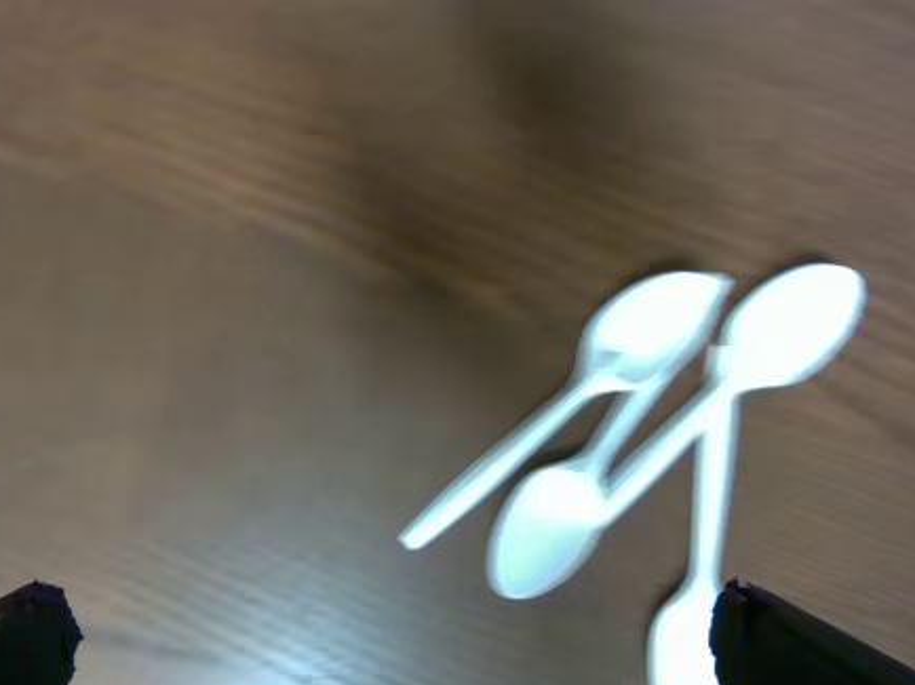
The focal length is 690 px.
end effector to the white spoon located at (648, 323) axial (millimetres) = 209
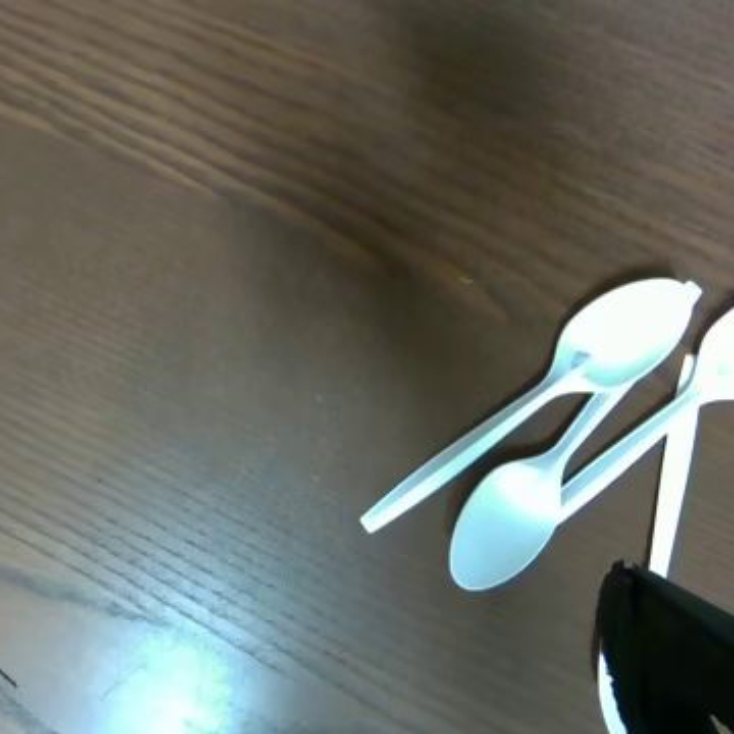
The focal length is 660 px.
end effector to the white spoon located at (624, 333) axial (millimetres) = 195
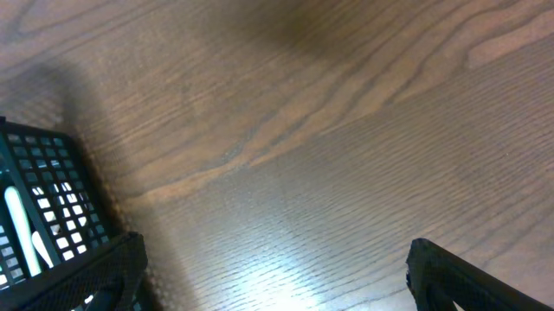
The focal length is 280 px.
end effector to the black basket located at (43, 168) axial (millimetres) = 141
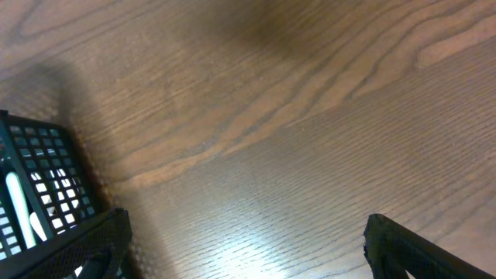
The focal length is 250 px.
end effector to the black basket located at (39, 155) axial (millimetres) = 140
